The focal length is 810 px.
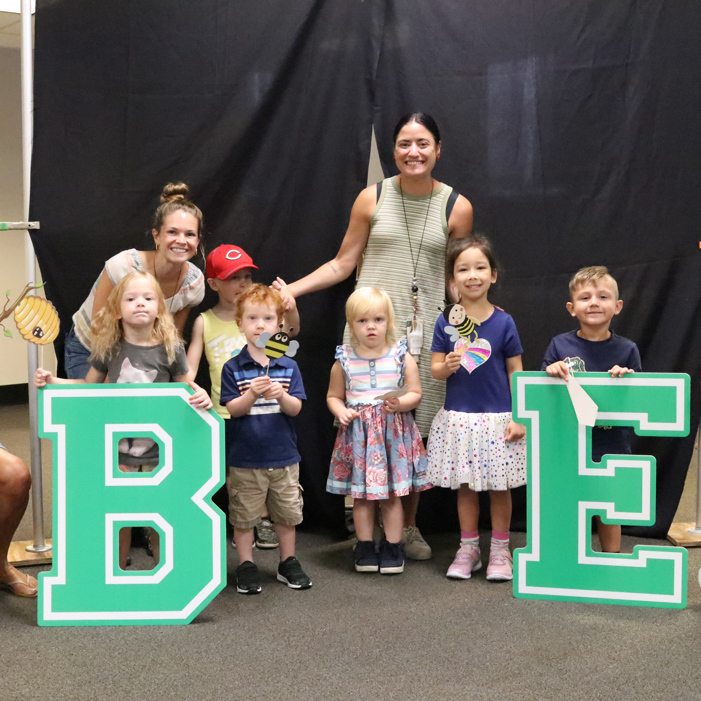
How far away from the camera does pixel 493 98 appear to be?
286 centimetres

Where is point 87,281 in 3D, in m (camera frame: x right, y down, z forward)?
(-0.92, -0.24, 2.81)

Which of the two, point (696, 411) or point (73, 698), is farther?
point (696, 411)

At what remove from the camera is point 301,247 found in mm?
2936

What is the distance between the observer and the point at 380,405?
2.52 m

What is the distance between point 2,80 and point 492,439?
17.3ft

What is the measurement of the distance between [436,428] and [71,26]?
5.97 feet

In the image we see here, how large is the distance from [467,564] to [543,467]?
462 millimetres

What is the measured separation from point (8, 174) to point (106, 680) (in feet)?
18.1

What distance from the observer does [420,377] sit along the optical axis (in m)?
2.71

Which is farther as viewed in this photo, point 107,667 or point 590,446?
point 590,446

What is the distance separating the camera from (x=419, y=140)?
2.59 meters

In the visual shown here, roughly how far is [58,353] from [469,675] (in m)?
1.77

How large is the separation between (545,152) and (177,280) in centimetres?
138

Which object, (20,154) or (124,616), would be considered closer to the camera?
(124,616)

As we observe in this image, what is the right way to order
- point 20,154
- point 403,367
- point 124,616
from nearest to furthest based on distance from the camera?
point 124,616, point 403,367, point 20,154

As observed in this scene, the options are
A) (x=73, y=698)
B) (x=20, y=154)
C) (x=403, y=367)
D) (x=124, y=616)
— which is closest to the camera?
(x=73, y=698)

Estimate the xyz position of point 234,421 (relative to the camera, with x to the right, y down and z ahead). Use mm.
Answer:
(-348, 213, 2424)

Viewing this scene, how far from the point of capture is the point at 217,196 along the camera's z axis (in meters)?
2.89

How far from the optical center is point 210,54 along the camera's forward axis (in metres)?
2.82

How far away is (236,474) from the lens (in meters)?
2.40

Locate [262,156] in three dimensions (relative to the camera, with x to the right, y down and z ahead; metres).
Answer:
(-0.32, -0.69, 2.88)

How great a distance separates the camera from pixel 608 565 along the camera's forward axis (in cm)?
221
